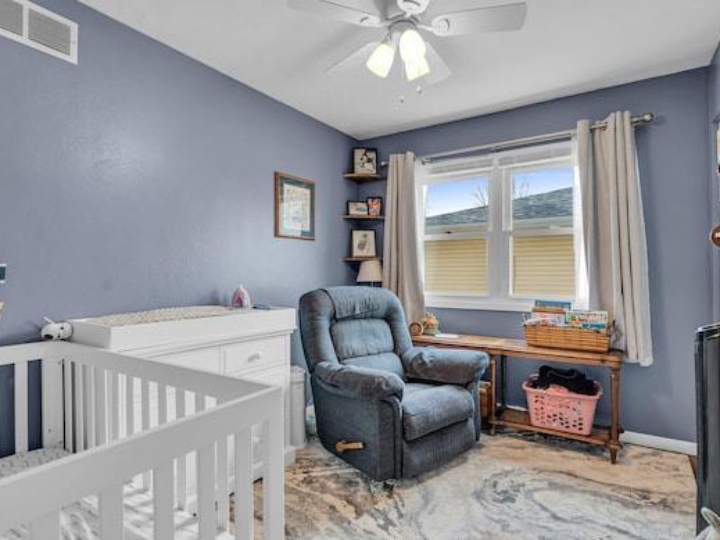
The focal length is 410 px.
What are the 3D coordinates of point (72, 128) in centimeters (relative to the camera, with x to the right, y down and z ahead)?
(-135, -67, 196)

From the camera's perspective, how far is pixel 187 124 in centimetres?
248

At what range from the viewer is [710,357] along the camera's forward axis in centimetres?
140

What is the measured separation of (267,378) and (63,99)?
1695mm

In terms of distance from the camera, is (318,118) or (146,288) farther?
(318,118)

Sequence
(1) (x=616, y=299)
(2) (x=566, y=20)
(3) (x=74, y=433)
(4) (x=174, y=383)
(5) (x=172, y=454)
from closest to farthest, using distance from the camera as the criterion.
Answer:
1. (5) (x=172, y=454)
2. (4) (x=174, y=383)
3. (3) (x=74, y=433)
4. (2) (x=566, y=20)
5. (1) (x=616, y=299)

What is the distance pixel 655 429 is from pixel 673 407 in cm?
19

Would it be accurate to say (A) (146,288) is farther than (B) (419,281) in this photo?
No

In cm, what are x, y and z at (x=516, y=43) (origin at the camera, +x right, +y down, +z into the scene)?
(87, -126, 233)

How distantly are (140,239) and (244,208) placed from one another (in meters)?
0.76

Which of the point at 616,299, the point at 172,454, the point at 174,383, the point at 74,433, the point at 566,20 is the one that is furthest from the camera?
the point at 616,299

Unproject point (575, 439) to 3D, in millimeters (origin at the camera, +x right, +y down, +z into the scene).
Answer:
(1373, 1082, 2639)

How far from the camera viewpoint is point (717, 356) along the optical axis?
143cm

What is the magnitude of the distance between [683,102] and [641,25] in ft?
2.58

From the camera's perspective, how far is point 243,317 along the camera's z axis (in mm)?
2191

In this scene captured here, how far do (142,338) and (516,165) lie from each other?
2.84 metres

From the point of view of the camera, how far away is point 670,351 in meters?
2.69

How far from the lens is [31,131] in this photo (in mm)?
1815

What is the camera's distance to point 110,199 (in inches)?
82.7

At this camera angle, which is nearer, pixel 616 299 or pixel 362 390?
pixel 362 390

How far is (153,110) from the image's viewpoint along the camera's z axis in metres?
2.30

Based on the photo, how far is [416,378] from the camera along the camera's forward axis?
2.80m

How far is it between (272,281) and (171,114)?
126 centimetres
